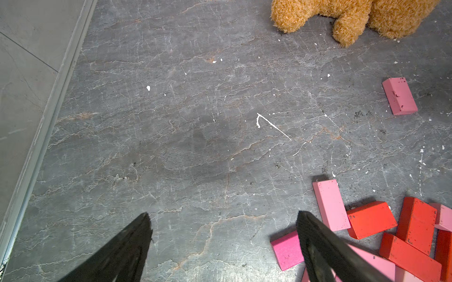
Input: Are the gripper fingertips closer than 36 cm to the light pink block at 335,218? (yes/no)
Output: yes
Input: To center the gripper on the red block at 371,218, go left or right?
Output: right
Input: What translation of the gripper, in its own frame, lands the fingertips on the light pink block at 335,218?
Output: 14.5 cm right, then 9.9 cm down, then 7.7 cm forward
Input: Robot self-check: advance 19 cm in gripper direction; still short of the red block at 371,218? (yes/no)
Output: no
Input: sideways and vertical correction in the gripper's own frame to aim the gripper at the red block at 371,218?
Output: 19.2 cm right, then 9.9 cm down
